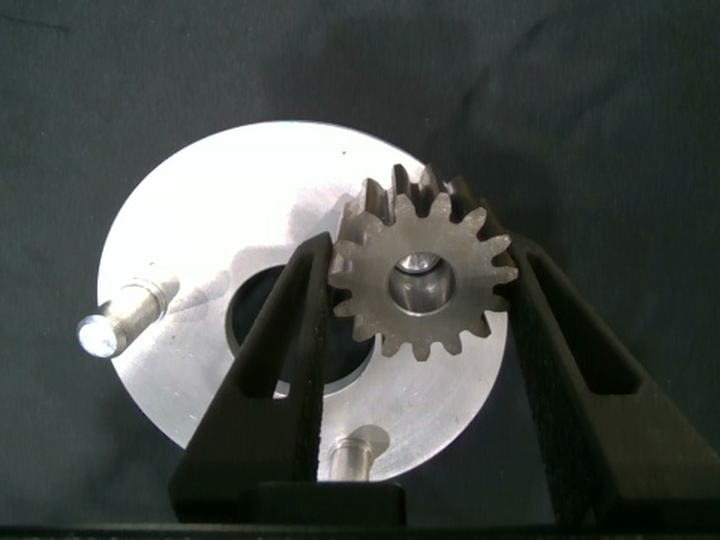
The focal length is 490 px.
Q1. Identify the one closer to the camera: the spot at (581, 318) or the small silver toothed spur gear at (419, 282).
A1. the spot at (581, 318)

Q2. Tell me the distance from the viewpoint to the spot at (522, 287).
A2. 9.9 cm

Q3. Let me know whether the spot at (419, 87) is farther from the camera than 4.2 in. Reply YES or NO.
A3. YES

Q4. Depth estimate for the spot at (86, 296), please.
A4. 17.3 cm

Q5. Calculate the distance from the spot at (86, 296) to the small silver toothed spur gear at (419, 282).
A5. 12.6 cm

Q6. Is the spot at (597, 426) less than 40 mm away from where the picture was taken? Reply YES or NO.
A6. NO

